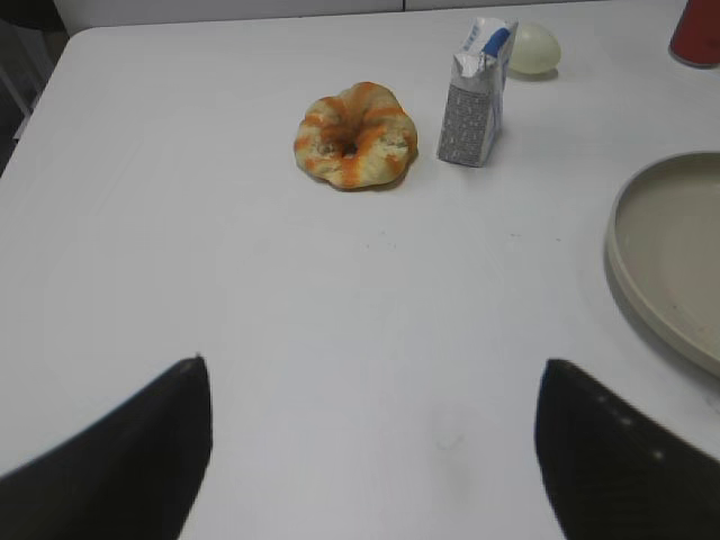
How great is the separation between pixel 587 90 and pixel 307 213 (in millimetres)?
324

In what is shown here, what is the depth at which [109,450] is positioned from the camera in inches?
3.22

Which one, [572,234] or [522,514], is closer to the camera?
[522,514]

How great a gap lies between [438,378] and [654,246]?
0.201 meters

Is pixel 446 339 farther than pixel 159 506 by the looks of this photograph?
Yes

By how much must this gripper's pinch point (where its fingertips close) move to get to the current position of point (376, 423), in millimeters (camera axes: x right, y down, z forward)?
(5, 67, 207)

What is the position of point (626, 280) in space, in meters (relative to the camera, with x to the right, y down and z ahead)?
(0.171, 0.017, 0.363)

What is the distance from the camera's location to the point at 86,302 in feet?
1.222

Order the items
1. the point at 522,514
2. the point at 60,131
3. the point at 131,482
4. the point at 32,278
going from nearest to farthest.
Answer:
1. the point at 131,482
2. the point at 522,514
3. the point at 32,278
4. the point at 60,131

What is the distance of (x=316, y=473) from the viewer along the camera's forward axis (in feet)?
1.008

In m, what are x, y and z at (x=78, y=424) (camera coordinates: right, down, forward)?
(-0.163, 0.097, 0.318)

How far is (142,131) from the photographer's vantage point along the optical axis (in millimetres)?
502

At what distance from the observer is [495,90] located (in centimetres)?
43.1

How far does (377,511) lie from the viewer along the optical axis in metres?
0.296

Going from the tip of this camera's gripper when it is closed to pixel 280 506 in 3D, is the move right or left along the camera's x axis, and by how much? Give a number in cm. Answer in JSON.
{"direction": "left", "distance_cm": 4.6}

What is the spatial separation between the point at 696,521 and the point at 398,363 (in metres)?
0.290

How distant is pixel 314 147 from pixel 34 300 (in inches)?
9.03

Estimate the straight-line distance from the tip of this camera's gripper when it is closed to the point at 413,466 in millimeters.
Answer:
212

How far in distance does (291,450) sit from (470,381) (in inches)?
4.60

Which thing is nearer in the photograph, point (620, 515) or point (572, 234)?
point (620, 515)

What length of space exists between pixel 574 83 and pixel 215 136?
14.20 inches

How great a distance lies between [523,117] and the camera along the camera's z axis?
20.66 inches

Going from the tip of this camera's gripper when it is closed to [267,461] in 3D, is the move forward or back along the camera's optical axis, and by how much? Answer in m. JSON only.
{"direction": "forward", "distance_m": 0.190}

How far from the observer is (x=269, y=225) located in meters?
0.425

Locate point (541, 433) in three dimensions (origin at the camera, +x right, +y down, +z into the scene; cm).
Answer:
(3.8, 3.8, 11.7)

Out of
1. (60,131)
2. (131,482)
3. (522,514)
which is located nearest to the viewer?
(131,482)

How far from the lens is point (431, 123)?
51.4 cm
